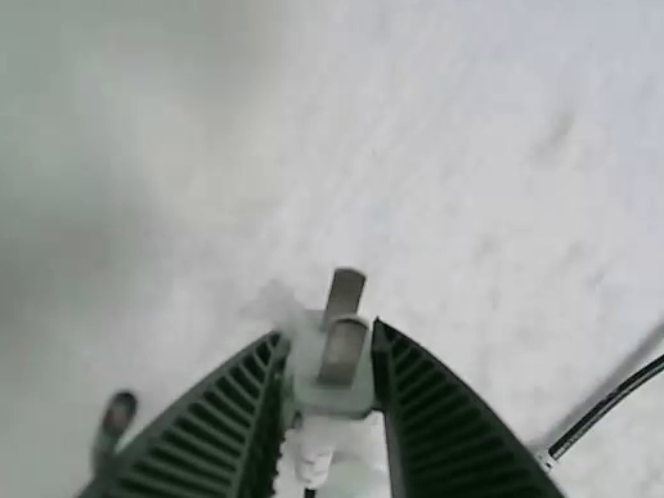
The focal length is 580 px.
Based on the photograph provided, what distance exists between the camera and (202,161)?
0.549 ft

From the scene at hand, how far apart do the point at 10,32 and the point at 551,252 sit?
0.165 m

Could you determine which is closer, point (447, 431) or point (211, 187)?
point (447, 431)

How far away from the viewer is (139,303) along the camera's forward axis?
0.190 meters

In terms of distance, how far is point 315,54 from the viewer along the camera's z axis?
0.153 metres

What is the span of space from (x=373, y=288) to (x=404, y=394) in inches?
3.24

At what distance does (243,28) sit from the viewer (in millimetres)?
150

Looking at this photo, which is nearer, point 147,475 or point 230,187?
point 147,475

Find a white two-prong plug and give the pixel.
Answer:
(346, 313)

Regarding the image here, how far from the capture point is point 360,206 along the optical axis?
0.174m

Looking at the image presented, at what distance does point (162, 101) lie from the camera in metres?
0.159

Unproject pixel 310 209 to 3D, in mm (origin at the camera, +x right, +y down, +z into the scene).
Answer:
(-6, -12, 175)

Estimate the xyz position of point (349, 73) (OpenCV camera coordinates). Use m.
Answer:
(0.005, -0.047, 0.155)

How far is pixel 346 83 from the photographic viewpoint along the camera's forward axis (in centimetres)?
15.6

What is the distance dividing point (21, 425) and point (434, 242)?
0.532ft

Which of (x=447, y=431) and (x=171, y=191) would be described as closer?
(x=447, y=431)

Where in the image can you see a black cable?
(658,368)

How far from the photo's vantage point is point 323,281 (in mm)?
187

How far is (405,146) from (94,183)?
91 millimetres
